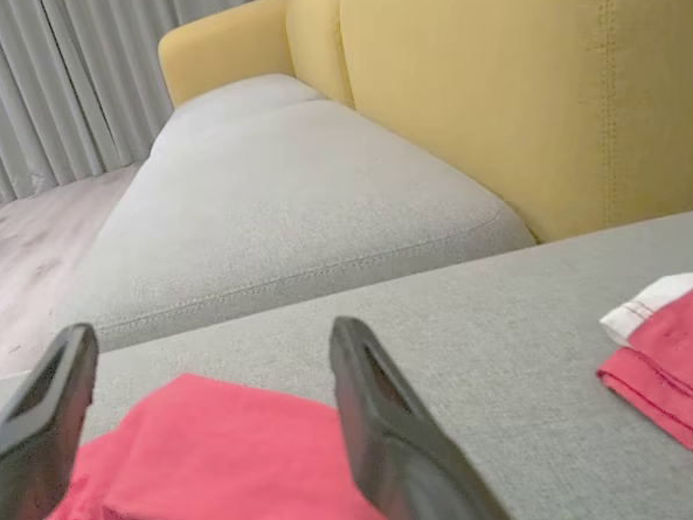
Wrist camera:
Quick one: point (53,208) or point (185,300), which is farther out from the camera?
point (53,208)

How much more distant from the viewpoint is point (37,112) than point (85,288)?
264.8 centimeters

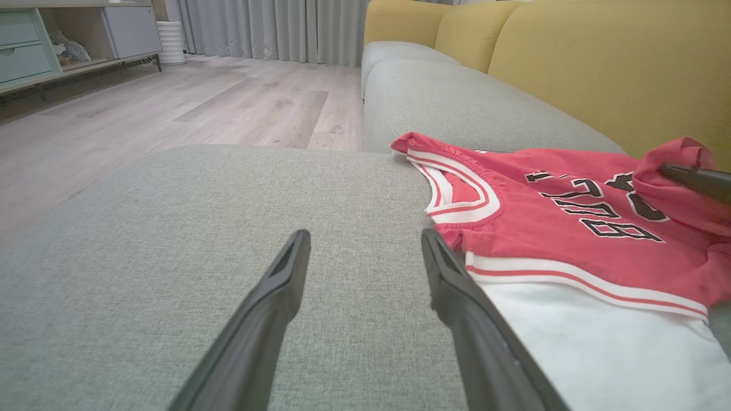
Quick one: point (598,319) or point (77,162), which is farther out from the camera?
point (77,162)

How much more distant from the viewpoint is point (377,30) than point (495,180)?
205.9 centimeters

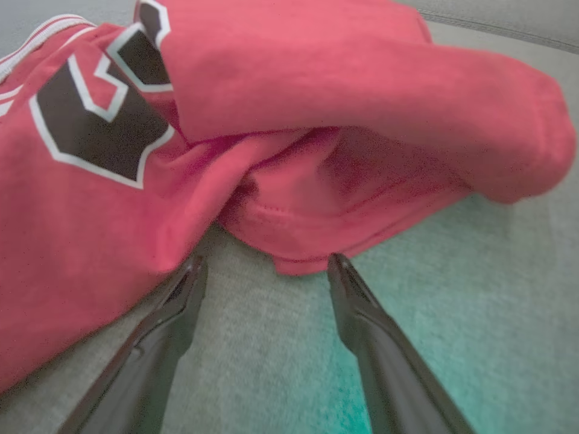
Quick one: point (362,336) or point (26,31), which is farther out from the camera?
point (26,31)

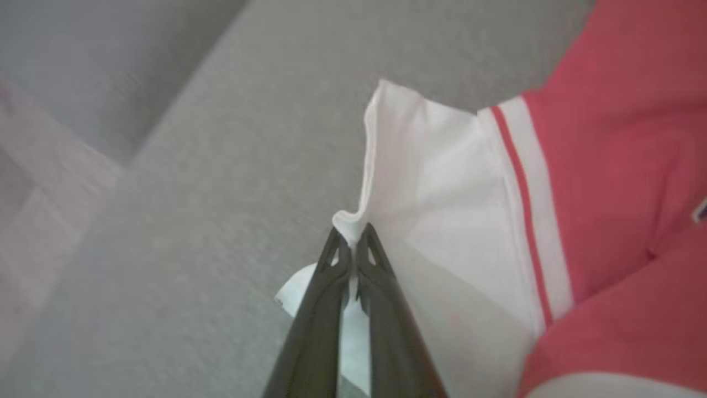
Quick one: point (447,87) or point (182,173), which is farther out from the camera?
point (182,173)

